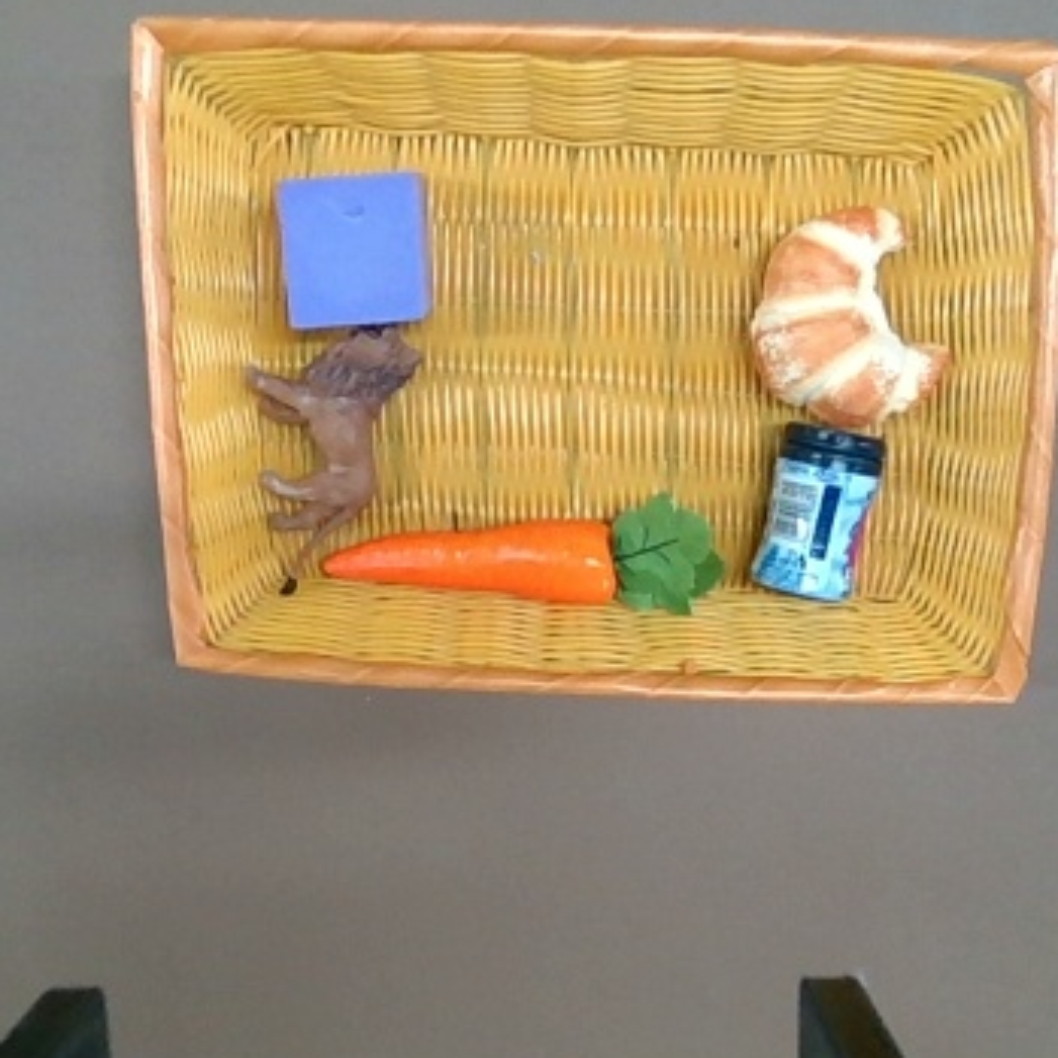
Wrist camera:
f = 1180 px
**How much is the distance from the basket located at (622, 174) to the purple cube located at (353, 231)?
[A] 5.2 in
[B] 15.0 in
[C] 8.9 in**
A

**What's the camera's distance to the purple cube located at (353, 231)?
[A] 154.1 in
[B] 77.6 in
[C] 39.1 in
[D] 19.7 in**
D

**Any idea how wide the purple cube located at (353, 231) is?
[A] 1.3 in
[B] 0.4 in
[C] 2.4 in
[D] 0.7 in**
C

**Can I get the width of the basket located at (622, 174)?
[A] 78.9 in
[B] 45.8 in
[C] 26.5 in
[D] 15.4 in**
D

